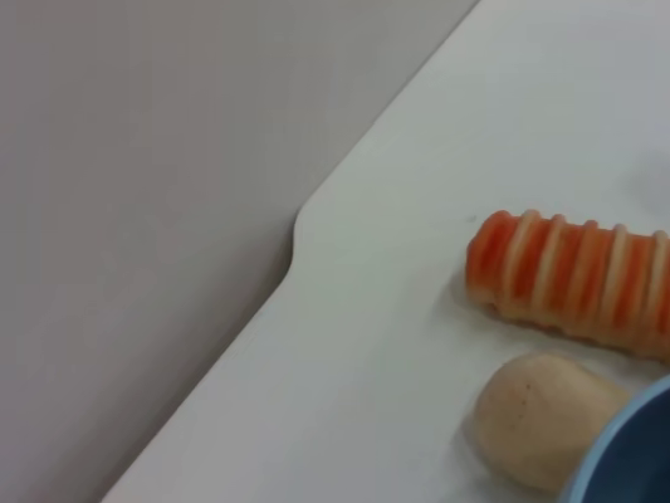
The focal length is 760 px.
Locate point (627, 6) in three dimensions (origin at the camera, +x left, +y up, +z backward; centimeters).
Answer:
(-21.9, 18.3, -58.5)

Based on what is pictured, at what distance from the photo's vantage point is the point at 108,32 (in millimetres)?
304

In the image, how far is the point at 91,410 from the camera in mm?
369

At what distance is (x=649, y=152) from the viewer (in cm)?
47.0

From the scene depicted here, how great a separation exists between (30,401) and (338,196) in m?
0.22

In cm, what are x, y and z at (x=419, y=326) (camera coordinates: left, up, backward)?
(-4.4, -3.9, -40.2)

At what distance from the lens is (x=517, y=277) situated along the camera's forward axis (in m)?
0.37

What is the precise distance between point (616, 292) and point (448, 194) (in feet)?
0.46

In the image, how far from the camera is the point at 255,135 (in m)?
0.41

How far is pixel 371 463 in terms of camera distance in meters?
0.35

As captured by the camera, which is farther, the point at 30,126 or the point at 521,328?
the point at 521,328

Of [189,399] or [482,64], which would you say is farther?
[482,64]

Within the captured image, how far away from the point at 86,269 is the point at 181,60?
0.10 m

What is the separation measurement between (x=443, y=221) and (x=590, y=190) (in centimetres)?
8.8

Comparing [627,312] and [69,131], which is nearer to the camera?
[69,131]

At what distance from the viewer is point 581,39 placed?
0.56 m

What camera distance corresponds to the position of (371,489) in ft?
1.12

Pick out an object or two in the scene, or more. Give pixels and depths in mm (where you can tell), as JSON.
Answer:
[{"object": "bowl", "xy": [659, 478]}, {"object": "beige ball", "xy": [538, 416], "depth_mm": 308}, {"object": "striped roll", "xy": [602, 287], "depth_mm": 359}]
